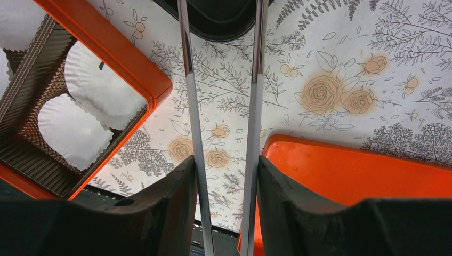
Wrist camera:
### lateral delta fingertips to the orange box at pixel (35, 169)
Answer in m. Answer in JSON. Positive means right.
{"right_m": -0.230}

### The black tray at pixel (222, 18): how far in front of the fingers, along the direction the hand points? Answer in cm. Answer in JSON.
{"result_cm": 13.8}

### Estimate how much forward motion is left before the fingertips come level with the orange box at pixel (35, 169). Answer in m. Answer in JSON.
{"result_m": 0.057}

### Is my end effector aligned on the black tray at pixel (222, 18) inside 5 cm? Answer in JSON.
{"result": true}

